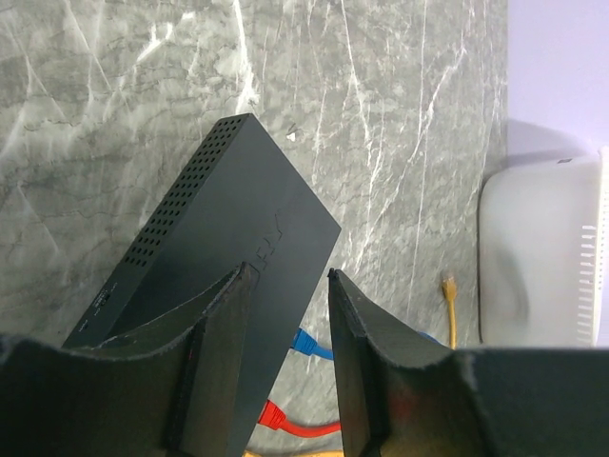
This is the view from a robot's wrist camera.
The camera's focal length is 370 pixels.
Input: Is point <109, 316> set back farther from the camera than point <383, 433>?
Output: Yes.
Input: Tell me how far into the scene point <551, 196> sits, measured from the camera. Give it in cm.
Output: 48.5 centimetres.
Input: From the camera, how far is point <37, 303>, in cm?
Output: 13.8 centimetres.
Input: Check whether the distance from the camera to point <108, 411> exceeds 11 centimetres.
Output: No.
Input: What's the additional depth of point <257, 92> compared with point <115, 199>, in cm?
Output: 5.7 centimetres.
